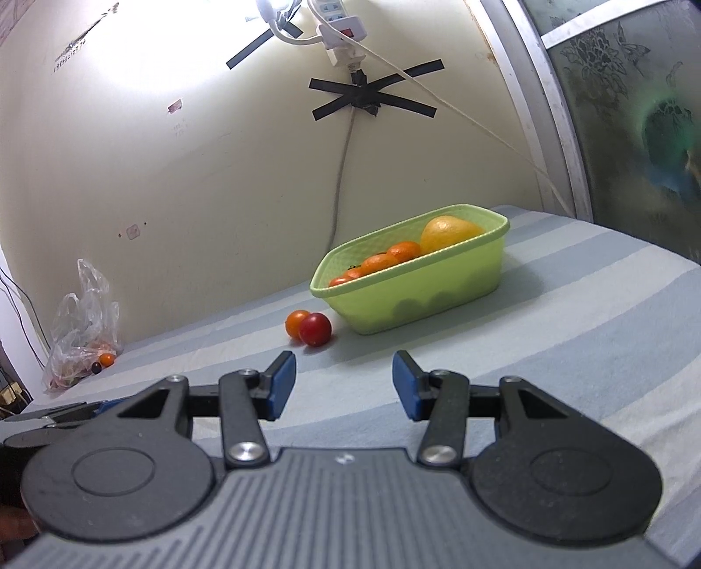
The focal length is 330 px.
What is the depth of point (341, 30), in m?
0.34
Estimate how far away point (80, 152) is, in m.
0.45
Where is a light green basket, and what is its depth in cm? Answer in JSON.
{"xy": [438, 289], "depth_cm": 21.9}
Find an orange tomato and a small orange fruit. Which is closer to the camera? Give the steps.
Orange tomato: pixel (297, 323), depth ≈ 27.7 cm
Small orange fruit: pixel (106, 359), depth ≈ 47.6 cm
Compare the depths: 27.7 < 47.6
Closer to the camera: orange tomato
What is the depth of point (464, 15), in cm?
36.8
